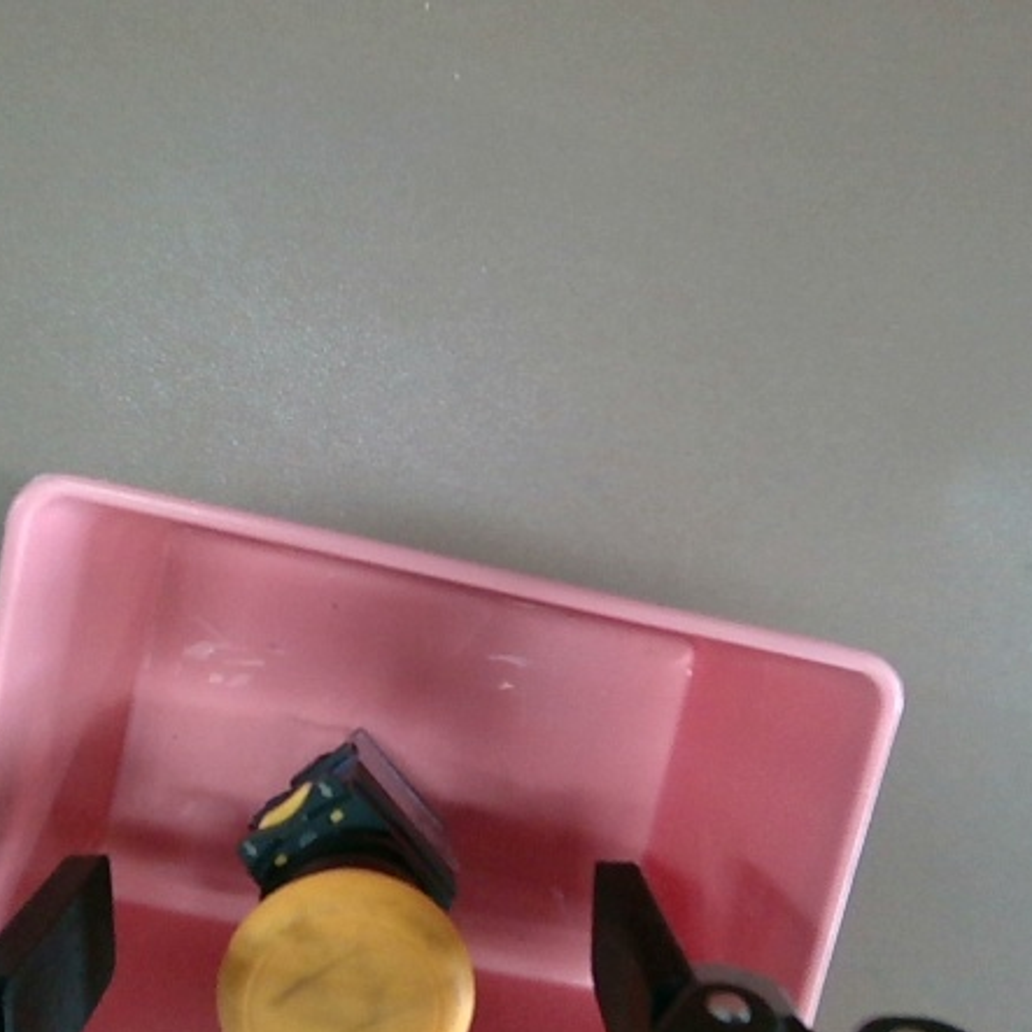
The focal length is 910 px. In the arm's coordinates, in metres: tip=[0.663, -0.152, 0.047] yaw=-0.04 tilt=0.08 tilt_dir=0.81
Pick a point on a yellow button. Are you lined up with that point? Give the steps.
Yellow button: at (348, 991)
Spot straight below the gripper: (361, 890)
Gap right in the image ≈ -0.002 m
Gap up in the image ≈ -0.002 m
Image right, in the arm's axes = (cos(yaw), sin(yaw)) = (cos(-0.04), sin(-0.04)) = (0.999, -0.040)
Image up, in the arm's axes = (-sin(yaw), cos(yaw)) = (0.040, 0.999)
Move = gap right · image right + gap up · image up = -0.002 · (0.999, -0.040) + (-0.002) · (0.040, 0.999) = (-0.002, -0.002) m
Goal = tip + move = (0.663, -0.152) + (-0.002, -0.002) = (0.661, -0.154) m
Length of the move = √((-0.002)² + (-0.002)²) = 0.003 m
Lined up (within 0.02 m)? 0.003 < 0.02, so yes
